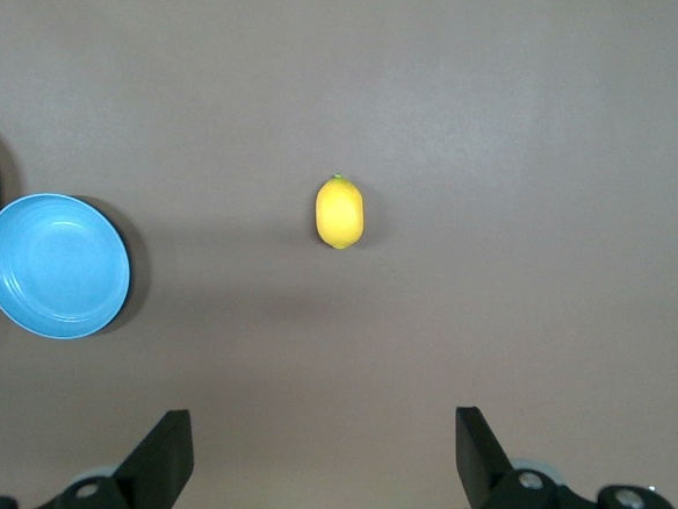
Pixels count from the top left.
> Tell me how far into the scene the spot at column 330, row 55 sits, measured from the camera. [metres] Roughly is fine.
I'd say 0.56 m.
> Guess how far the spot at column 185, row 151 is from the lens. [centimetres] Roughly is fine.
60 cm from the camera.
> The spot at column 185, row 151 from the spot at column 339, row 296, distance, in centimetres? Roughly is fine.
approx 28 cm
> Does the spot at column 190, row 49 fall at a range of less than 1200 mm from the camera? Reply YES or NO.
YES
